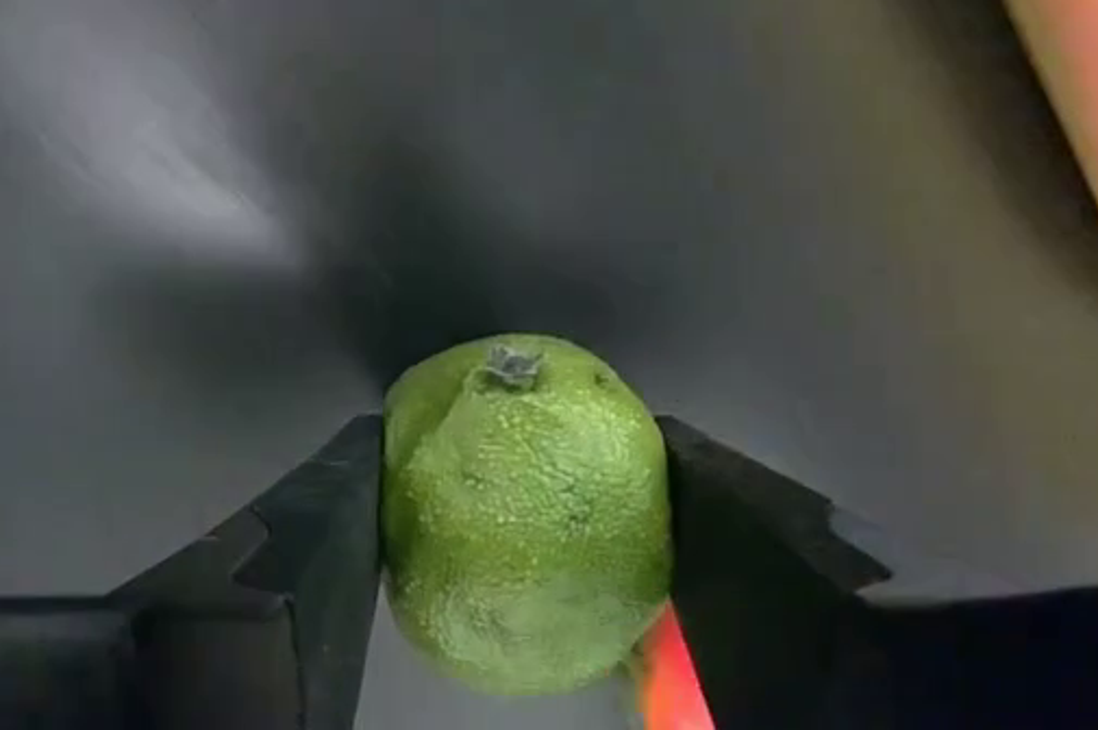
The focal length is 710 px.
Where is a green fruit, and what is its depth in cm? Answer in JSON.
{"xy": [525, 472], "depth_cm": 8.4}
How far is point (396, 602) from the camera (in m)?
0.09
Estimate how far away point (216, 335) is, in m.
0.14
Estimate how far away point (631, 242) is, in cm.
14.3
